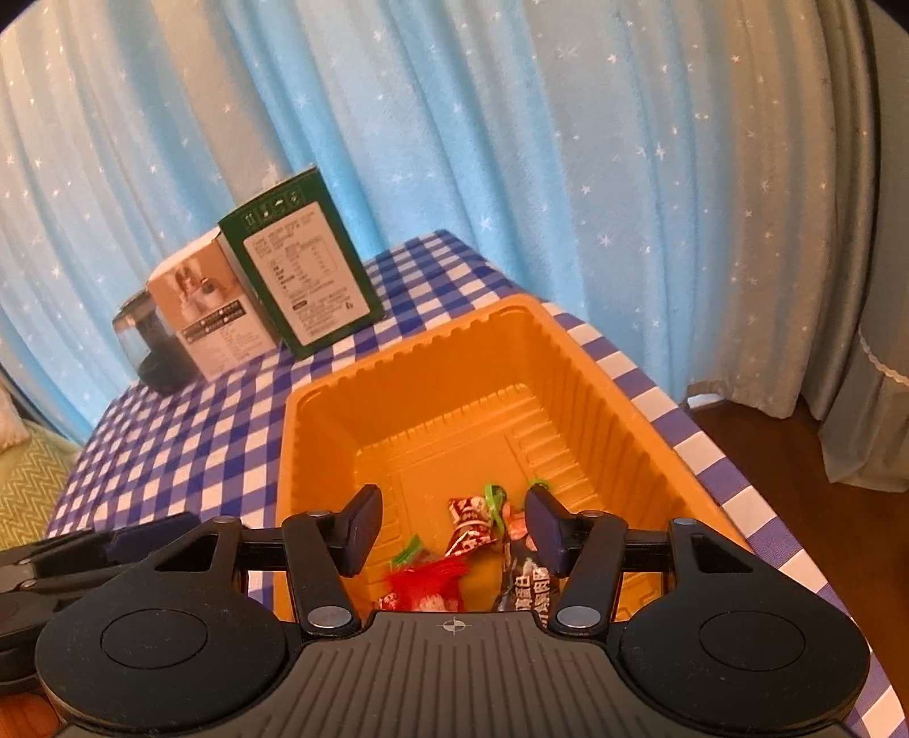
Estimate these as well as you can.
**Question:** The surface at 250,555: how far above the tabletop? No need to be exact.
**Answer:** 17 cm

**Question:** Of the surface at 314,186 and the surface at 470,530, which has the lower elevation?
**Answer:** The surface at 470,530

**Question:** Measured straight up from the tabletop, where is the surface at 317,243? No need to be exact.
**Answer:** 12 cm

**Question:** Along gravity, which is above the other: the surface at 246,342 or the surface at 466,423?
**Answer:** The surface at 246,342

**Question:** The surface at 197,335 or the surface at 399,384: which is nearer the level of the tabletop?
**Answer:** The surface at 399,384

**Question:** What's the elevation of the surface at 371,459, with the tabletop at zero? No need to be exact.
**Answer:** 0 cm

